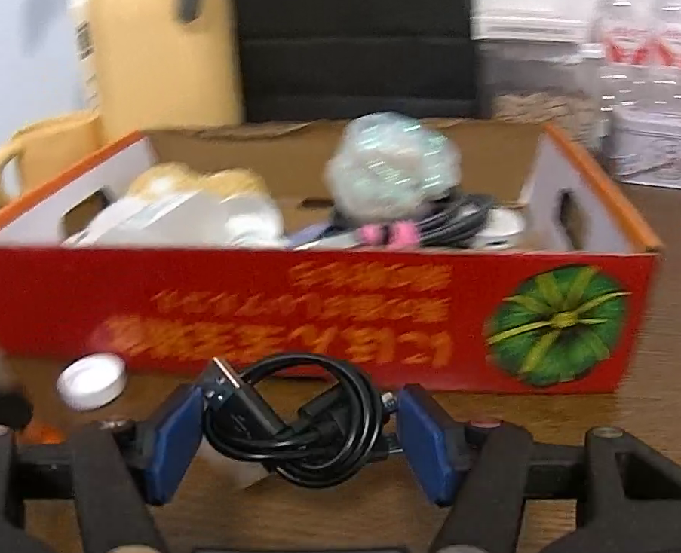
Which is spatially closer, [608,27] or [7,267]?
[7,267]

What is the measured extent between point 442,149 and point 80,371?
20.8 cm

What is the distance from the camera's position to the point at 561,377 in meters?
0.23

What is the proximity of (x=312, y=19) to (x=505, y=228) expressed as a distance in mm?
360

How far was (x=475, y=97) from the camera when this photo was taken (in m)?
0.51

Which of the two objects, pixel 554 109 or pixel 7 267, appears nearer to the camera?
pixel 7 267

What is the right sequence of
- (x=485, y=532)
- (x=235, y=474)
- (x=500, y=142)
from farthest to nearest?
(x=500, y=142) > (x=235, y=474) > (x=485, y=532)

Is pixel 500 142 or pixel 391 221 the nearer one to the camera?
pixel 391 221

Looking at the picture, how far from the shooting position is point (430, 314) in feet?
0.72

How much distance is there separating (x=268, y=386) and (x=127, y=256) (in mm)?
84

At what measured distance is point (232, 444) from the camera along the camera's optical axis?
0.436ft

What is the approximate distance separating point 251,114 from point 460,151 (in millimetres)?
272

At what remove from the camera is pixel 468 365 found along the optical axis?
22.9cm

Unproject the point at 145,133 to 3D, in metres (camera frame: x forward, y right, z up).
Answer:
(0.432, -0.159, 0.118)

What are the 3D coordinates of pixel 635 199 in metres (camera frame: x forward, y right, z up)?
(0.446, 0.262, 0.066)

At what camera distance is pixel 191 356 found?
9.74 inches

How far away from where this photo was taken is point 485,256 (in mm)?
202

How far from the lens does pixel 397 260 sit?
0.21m

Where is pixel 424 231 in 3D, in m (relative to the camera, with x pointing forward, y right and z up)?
(0.259, 0.039, 0.021)

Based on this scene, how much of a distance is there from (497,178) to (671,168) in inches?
7.99

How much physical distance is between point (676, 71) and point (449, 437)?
1.869 feet

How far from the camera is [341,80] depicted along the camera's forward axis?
1.793 ft

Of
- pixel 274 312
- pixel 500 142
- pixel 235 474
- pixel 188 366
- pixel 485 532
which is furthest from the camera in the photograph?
pixel 500 142
